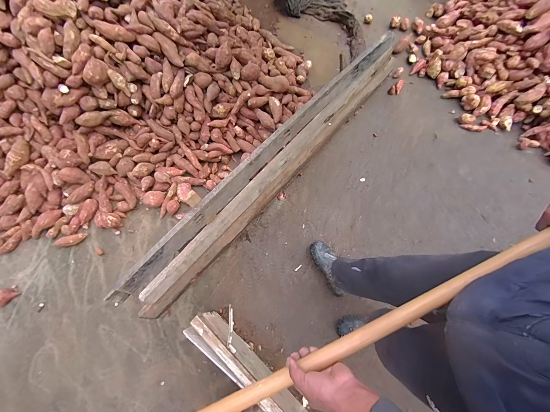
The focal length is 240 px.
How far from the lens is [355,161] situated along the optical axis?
1501 mm

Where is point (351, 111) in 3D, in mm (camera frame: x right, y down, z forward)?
(492, -614, 1562)

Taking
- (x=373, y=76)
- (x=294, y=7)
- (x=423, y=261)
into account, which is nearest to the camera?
(x=423, y=261)

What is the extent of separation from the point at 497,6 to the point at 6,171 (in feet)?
11.04

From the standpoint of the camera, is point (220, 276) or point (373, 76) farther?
point (373, 76)

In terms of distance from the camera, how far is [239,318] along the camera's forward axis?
124.5cm

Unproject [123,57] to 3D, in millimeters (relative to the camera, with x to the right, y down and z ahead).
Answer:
(-792, -779, 1267)

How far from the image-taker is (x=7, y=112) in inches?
52.48

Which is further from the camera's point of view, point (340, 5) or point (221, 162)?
point (340, 5)

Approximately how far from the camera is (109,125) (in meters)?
1.41

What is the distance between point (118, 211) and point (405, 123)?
1910 mm

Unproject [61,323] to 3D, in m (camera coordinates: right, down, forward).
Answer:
(-1.138, 0.623, 1.286)

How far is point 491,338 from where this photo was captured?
0.34m

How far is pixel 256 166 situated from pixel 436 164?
3.883 ft

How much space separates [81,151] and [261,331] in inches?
55.42

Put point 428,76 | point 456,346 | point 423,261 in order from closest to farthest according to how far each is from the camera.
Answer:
1. point 456,346
2. point 423,261
3. point 428,76

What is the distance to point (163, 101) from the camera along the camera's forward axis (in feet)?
4.49

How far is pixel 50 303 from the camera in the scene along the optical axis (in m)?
1.31

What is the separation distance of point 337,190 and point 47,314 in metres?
1.74

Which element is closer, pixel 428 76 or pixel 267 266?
pixel 267 266

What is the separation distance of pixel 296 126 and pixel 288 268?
0.75m

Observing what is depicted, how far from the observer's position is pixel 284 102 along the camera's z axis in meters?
1.55

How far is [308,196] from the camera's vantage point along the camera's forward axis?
4.697ft
